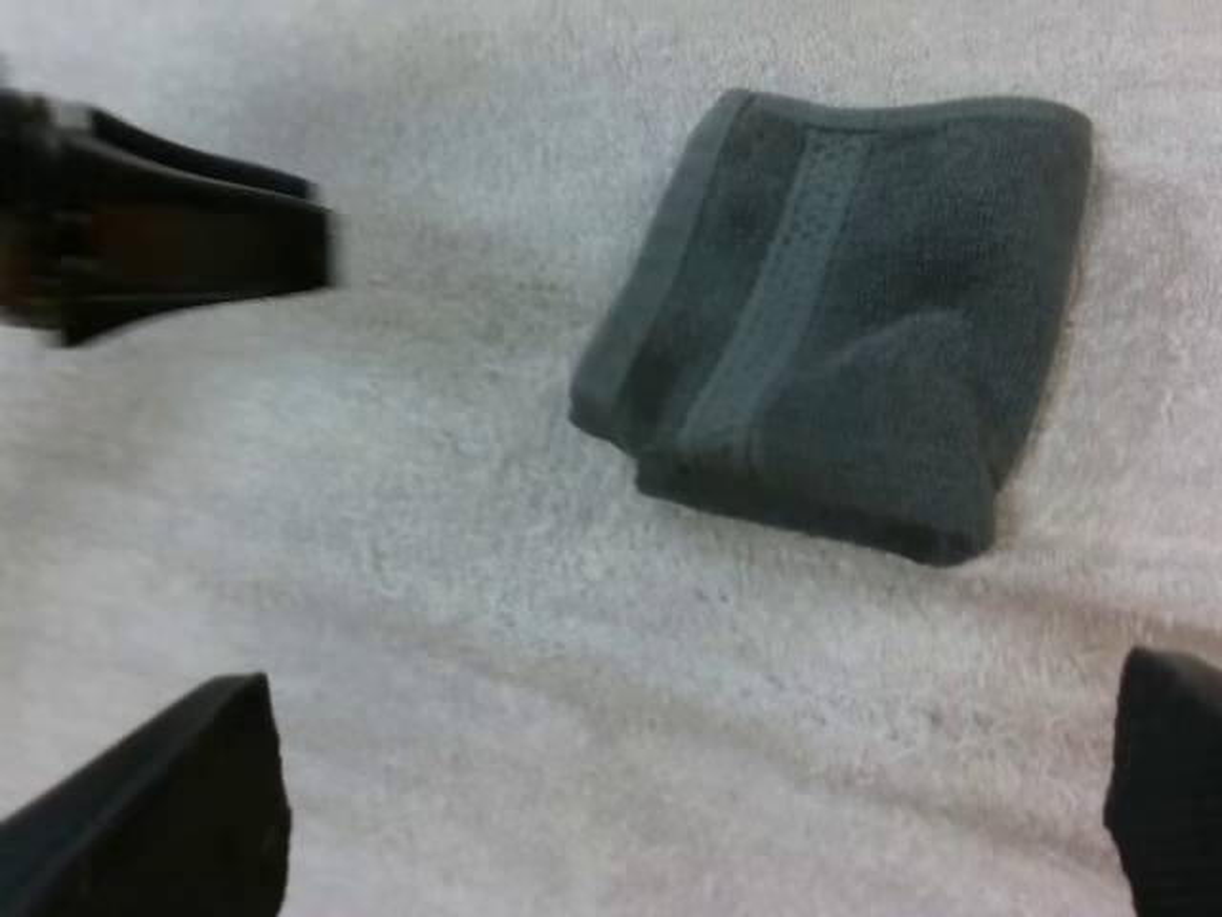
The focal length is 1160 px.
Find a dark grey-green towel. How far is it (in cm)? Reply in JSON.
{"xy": [816, 358], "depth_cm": 40.7}
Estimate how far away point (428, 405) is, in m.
0.481
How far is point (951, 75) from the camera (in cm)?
42.1
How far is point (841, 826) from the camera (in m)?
0.376
